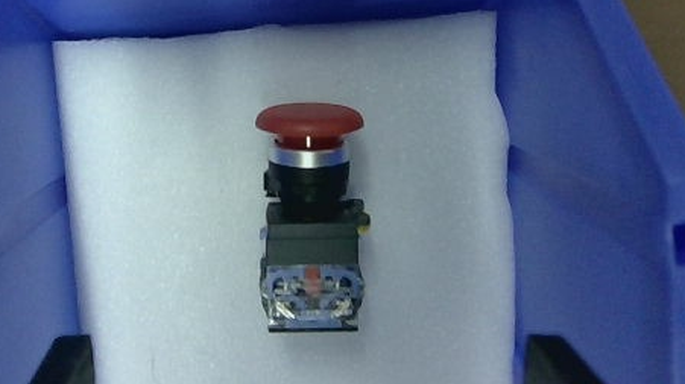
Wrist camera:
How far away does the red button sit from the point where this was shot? The distance between the lens and the red button is 238 millimeters.
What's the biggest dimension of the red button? Lengthwise, the red button comes in at around 36 millimeters.
